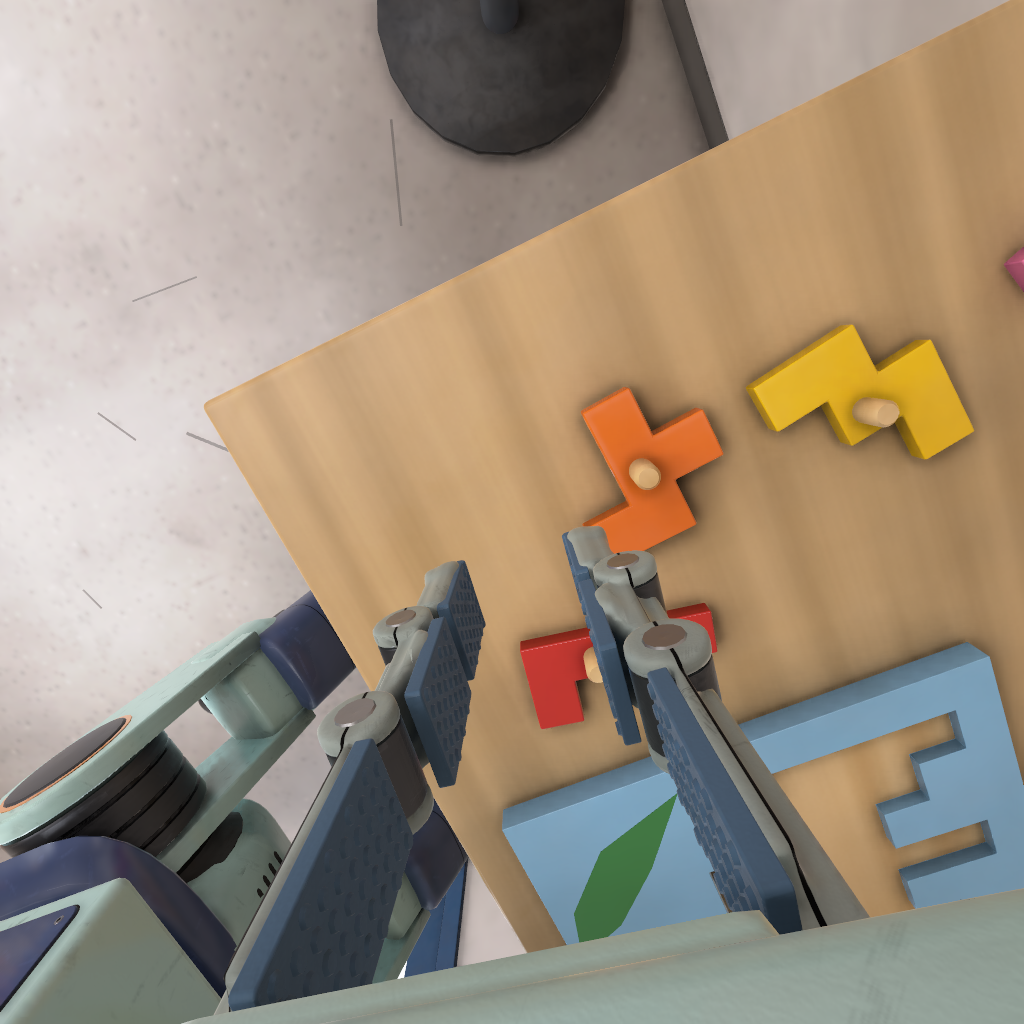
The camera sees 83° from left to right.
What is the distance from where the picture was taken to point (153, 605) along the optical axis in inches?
49.19

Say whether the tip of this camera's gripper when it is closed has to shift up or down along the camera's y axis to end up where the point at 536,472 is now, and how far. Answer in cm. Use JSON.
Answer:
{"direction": "up", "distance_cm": 5.0}

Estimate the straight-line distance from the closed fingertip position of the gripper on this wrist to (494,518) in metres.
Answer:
0.16

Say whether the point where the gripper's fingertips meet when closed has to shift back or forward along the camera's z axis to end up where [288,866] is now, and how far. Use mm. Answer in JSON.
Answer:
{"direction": "back", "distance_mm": 87}

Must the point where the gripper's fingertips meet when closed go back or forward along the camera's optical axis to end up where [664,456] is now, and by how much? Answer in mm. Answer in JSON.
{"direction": "forward", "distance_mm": 134}

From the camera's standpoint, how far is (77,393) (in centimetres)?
112.7

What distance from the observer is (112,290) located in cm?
107.4

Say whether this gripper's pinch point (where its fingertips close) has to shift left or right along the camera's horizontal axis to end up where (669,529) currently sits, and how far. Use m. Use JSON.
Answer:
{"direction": "right", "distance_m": 0.082}

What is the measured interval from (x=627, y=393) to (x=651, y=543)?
0.270ft

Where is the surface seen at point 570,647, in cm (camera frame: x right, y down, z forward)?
(3.4, 7.8, 33.3)

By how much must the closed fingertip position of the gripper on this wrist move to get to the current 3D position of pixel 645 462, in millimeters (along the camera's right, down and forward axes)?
(64, -53, 123)

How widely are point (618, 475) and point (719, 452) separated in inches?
2.10

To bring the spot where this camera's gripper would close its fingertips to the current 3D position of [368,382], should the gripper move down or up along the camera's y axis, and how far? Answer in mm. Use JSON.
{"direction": "up", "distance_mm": 97}

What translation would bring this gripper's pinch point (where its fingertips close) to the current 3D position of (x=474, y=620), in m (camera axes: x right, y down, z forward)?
(-0.015, 0.005, 0.008)

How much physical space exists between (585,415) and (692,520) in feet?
0.27

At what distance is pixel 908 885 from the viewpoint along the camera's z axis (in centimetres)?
36.7

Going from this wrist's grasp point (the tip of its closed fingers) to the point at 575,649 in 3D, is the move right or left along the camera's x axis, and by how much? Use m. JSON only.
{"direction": "right", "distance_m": 0.033}

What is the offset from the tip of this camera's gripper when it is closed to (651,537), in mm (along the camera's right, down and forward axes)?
(73, -14, 146)

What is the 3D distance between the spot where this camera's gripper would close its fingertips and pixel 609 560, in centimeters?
3.3

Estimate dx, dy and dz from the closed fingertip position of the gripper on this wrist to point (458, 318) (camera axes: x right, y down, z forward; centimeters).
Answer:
(-3.1, -12.7, 12.8)
